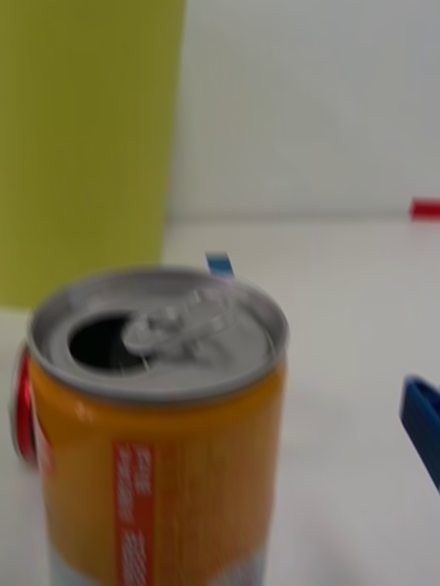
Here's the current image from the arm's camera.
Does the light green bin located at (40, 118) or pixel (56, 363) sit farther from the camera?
light green bin located at (40, 118)
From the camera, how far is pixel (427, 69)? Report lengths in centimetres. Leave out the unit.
54.0
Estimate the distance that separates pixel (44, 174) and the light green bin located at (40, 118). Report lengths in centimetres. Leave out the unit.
3.5
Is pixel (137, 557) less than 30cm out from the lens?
Yes
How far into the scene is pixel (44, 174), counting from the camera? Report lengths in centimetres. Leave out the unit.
34.8
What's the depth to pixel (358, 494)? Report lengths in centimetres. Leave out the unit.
26.4
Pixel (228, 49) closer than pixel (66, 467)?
No
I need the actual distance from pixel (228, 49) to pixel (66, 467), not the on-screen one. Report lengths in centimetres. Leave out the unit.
46.7
